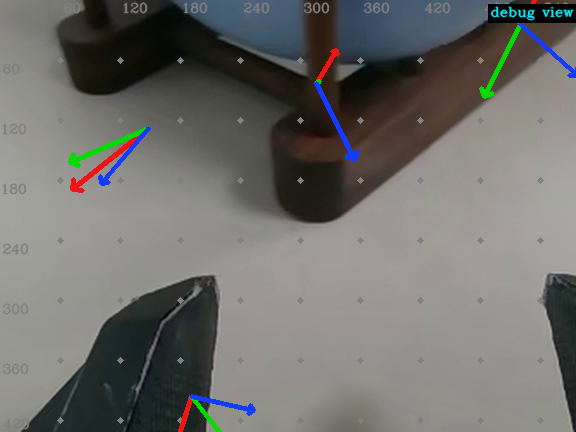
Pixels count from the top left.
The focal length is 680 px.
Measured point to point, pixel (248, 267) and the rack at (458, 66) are 87 mm apart.
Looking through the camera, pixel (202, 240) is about 175 mm away.
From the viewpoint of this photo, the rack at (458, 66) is 197 mm away.
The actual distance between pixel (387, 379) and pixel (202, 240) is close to 64 mm.
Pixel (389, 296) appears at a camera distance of 155 mm.
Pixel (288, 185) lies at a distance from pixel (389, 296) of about 40 mm.
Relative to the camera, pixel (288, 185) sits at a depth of 175 mm.
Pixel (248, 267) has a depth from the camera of 166 mm.
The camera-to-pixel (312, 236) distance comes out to 174 mm.
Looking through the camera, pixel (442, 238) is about 170 mm away.
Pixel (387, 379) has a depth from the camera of 135 mm.
